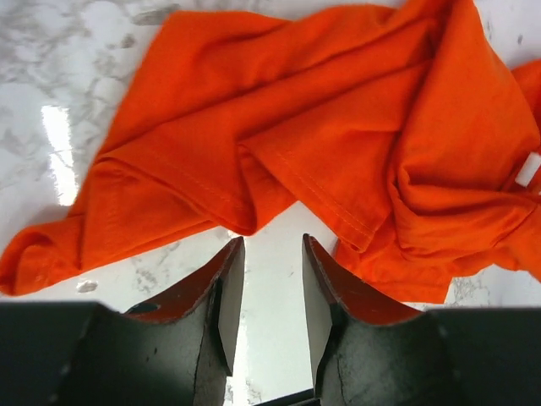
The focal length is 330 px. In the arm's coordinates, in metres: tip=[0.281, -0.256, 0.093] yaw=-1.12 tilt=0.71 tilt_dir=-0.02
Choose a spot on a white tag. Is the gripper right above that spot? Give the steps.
White tag: at (525, 172)
Where the gripper would land: (235, 209)
Offset right in the image ≈ 0.240 m
Offset up in the image ≈ 0.009 m
Image right, in the arm's axes = (cos(yaw), sin(yaw)) = (cos(-1.12), sin(-1.12)) = (0.436, -0.900)
Image up, in the arm's axes = (-sin(yaw), cos(yaw)) = (0.900, 0.436)
Move = offset right · image right + offset up · image up = 0.240 · (0.436, -0.900) + 0.009 · (0.900, 0.436) = (0.113, -0.212) m
Target = tip + move = (0.281, -0.256) + (0.113, -0.212) = (0.394, -0.468) m
Length of the move = √(0.113² + (-0.212)²) = 0.240 m
Lined up (within 0.02 m)? 0.240 ≥ 0.02, so no
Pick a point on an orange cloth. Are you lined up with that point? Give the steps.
Orange cloth: at (380, 116)
Where the gripper would land: (235, 209)
Offset right in the image ≈ 0.098 m
Offset up in the image ≈ 0.056 m
Image right, in the arm's axes = (cos(yaw), sin(yaw)) = (cos(-1.12), sin(-1.12)) = (0.436, -0.900)
Image up, in the arm's axes = (-sin(yaw), cos(yaw)) = (0.900, 0.436)
Move = offset right · image right + offset up · image up = 0.098 · (0.436, -0.900) + 0.056 · (0.900, 0.436) = (0.093, -0.064) m
Target = tip + move = (0.281, -0.256) + (0.093, -0.064) = (0.374, -0.320) m
Length of the move = √(0.093² + (-0.064)²) = 0.113 m
Lined up (within 0.02 m)? 0.113 ≥ 0.02, so no
